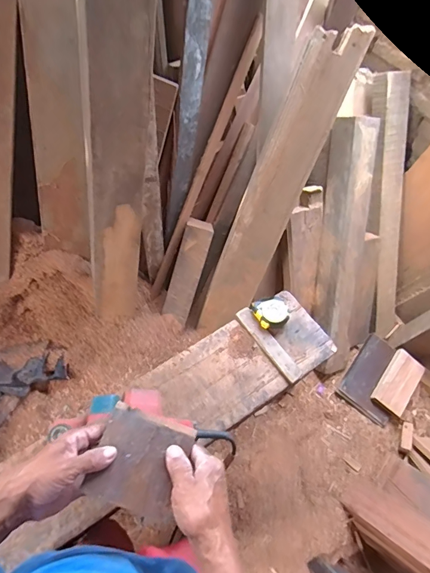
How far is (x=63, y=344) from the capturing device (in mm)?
1057

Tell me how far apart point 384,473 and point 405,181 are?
943 millimetres

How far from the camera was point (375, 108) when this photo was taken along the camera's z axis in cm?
117.4

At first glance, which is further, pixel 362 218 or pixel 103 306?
pixel 362 218

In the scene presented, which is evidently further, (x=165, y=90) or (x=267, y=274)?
(x=267, y=274)

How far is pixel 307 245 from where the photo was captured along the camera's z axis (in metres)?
1.22

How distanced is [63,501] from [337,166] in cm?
105.0

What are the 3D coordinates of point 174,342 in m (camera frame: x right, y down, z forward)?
(-0.120, 0.164, 1.160)

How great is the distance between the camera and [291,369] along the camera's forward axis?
0.82 meters

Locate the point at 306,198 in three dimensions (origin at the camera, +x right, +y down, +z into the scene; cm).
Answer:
(27.4, -26.3, 118.4)

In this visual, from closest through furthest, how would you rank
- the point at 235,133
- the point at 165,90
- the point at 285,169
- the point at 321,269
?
the point at 165,90 → the point at 285,169 → the point at 235,133 → the point at 321,269

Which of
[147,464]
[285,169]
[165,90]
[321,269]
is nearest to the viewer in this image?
[147,464]

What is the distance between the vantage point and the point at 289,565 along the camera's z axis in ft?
3.71

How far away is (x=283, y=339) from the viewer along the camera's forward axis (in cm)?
87.2

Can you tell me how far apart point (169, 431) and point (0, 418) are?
64.6 centimetres

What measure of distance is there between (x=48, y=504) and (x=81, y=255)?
711mm

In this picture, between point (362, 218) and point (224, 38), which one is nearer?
point (224, 38)

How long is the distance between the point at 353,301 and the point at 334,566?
0.77 m

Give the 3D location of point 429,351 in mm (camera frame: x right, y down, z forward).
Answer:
(728, 222, 1346)

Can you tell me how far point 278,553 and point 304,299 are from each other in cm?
76.2

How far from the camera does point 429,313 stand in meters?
1.31

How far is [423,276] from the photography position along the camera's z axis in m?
1.36

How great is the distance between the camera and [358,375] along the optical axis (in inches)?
52.67
